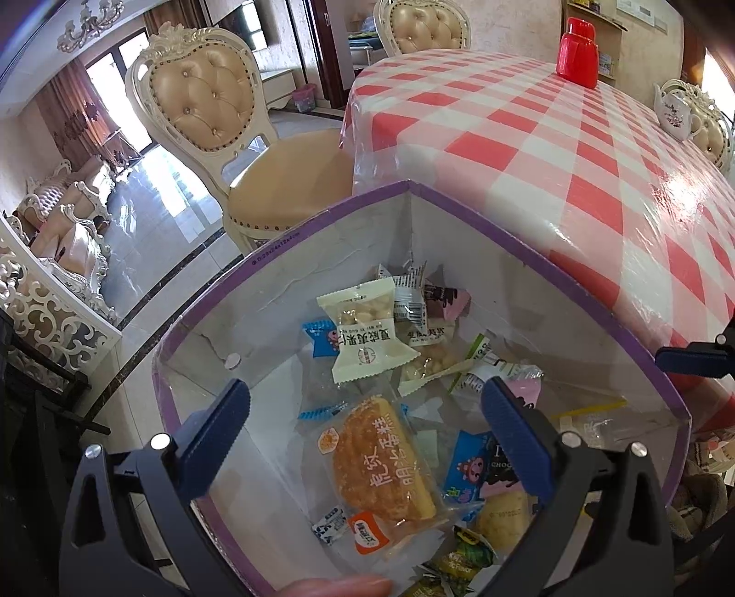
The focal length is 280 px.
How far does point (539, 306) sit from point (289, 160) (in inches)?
34.05

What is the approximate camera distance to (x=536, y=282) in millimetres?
176

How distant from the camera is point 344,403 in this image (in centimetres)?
22.6

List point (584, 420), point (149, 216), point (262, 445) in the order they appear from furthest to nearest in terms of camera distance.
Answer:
point (149, 216) → point (262, 445) → point (584, 420)

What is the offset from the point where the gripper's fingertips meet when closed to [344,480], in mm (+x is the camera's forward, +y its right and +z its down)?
(22, -14, 77)

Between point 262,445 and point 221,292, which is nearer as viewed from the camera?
point 221,292

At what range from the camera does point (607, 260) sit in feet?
0.45

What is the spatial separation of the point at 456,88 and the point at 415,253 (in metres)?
0.31

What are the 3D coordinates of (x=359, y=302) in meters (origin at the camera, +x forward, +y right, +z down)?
(0.228, -0.006, 0.000)

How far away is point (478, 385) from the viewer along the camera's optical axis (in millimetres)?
198

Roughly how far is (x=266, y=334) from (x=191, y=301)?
124.6cm

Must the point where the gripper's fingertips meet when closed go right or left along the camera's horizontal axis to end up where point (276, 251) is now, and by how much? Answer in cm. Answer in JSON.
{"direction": "left", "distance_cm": 6.6}

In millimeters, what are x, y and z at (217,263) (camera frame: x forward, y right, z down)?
(1323, -781, -204)

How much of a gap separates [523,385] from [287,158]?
3.012ft

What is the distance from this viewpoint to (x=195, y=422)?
73 mm

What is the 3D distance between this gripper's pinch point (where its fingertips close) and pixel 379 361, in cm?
7.7

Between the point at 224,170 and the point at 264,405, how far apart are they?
94.3cm

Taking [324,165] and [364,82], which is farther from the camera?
[324,165]

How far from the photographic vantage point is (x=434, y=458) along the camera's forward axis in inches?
7.14

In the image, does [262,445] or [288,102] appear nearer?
[262,445]

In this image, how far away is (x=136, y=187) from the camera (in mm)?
2321

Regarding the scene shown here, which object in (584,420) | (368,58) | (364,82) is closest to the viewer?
(584,420)

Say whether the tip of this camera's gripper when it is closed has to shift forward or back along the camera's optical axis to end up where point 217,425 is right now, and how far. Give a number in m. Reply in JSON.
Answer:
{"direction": "back", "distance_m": 0.052}

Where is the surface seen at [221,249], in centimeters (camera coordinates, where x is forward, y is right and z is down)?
(137.9, -79.1, -28.8)

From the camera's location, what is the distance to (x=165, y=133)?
0.51 meters

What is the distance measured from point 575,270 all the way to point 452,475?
0.16m

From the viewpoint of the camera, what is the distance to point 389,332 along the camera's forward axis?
21.1 centimetres
